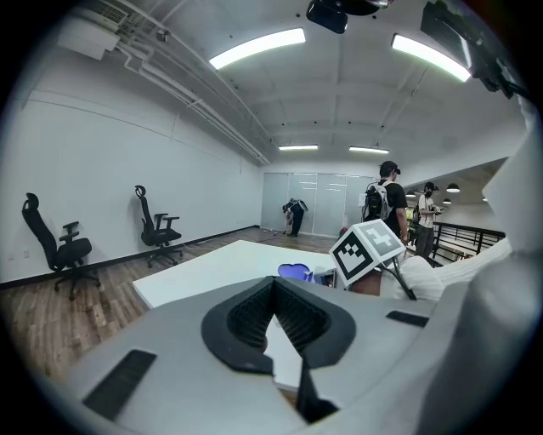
| the surface at (256,191) depth (from camera) | 16.0 feet |
| the surface at (317,218) depth (from camera) | 14.7 feet |
| the surface at (273,197) depth (from camera) | 16.4 feet |
